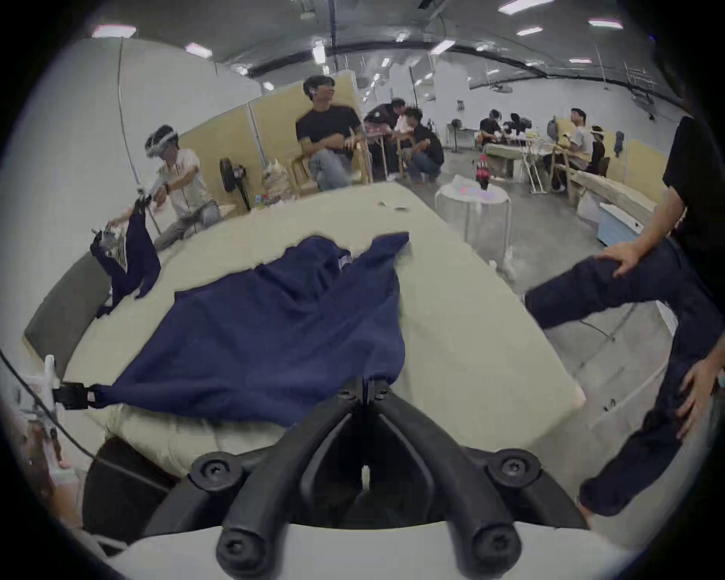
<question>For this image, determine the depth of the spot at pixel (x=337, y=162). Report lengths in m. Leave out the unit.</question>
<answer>1.224</answer>
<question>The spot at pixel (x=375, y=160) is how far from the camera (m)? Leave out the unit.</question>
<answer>3.006</answer>
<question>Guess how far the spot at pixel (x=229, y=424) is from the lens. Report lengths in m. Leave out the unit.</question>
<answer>0.226</answer>
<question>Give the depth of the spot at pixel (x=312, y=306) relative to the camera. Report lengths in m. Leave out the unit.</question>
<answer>0.353</answer>
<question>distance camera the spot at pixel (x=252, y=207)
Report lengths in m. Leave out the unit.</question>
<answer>1.900</answer>
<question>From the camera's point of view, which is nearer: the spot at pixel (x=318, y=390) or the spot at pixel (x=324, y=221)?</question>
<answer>spot at pixel (x=318, y=390)</answer>
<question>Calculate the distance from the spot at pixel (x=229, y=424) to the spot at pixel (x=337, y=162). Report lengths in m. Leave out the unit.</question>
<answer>1.420</answer>
